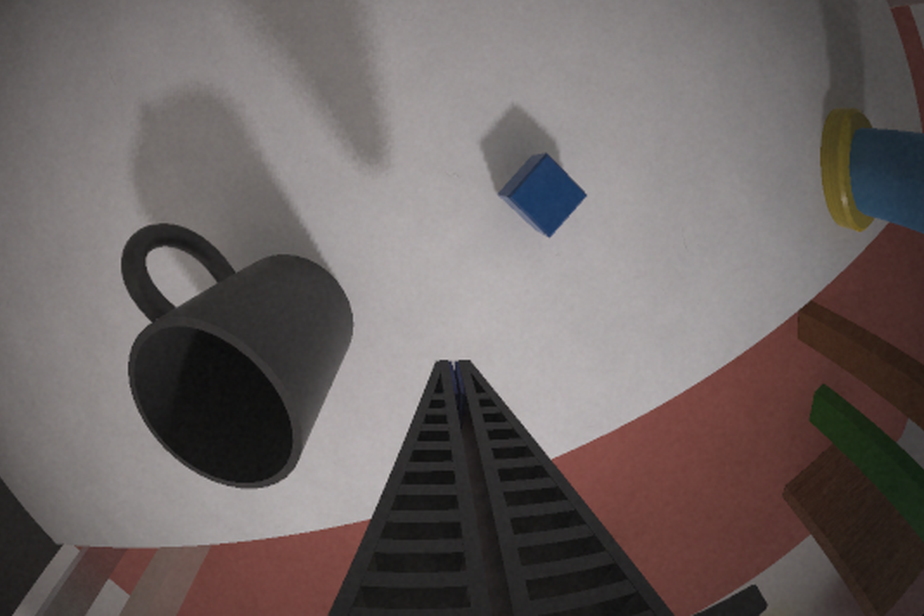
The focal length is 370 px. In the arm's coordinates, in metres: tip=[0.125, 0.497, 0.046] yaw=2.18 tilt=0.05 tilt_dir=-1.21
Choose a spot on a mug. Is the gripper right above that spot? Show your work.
Mug: pixel (215, 379)
Going straight down, the gripper lands at: (444, 303)
Error right in the picture: about -0.103 m
Error up in the picture: about -0.026 m
Picture right, in the arm's axes = (cos(yaw), sin(yaw)) = (cos(2.18), sin(2.18)) = (-0.572, 0.820)
Picture up, in the arm's axes = (-sin(yaw), cos(yaw)) = (-0.820, -0.572)
Move = error right * picture right + error up * picture up = -0.103 * (-0.572, 0.820) + (-0.026) * (-0.820, -0.572) = (0.080, -0.070) m
Target = tip + move = (0.125, 0.497) + (0.080, -0.070) = (0.205, 0.427) m
Distance to move = sqrt(0.080^2 + (-0.070)^2) = 0.106 m
Lined up (within 0.02 m)? 0.106 >= 0.02, so no
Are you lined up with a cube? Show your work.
Cube: pixel (542, 194)
Going straight down, the gripper lands at: (444, 303)
Error right in the picture: about 0.036 m
Error up in the picture: about 0.053 m
Picture right, in the arm's axes = (cos(yaw), sin(yaw)) = (cos(2.18), sin(2.18)) = (-0.572, 0.820)
Picture up, in the arm's axes = (-sin(yaw), cos(yaw)) = (-0.820, -0.572)
Move = error right * picture right + error up * picture up = 0.036 * (-0.572, 0.820) + 0.053 * (-0.820, -0.572) = (-0.064, -0.001) m
Target = tip + move = (0.125, 0.497) + (-0.064, -0.001) = (0.061, 0.496) m
Distance to move = sqrt((-0.064)^2 + (-0.001)^2) = 0.064 m
Lined up (within 0.02 m)? 0.064 >= 0.02, so no
